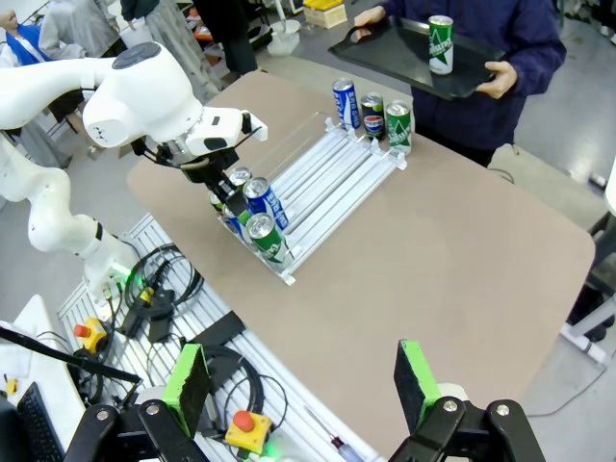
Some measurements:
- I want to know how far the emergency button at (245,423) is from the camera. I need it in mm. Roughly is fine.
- approx. 615 millimetres
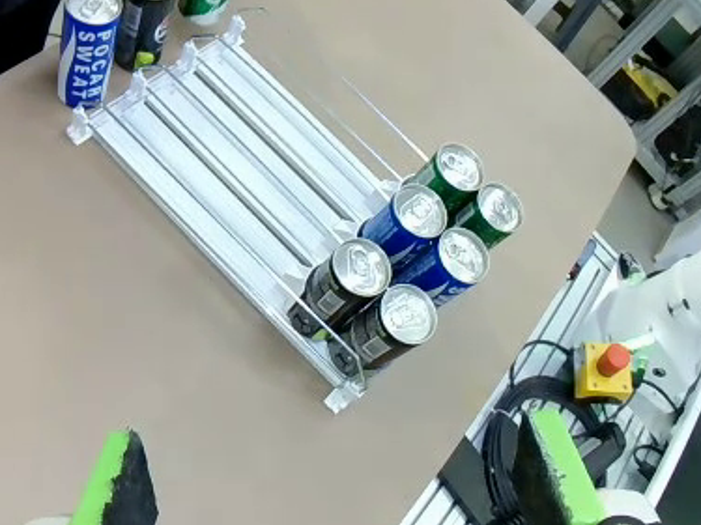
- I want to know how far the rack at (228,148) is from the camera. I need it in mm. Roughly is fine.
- approx. 684 millimetres
